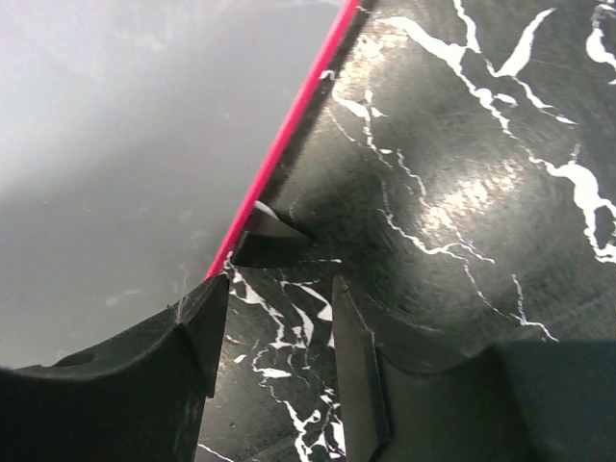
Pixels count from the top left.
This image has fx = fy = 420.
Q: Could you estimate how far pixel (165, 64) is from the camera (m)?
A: Approximately 0.156 m.
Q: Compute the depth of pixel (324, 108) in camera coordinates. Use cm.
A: Approximately 15.1 cm.
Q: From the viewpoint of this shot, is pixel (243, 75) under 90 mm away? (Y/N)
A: N.
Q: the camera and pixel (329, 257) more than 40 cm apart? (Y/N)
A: N.
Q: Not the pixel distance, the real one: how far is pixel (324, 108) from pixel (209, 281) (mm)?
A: Approximately 74 mm.
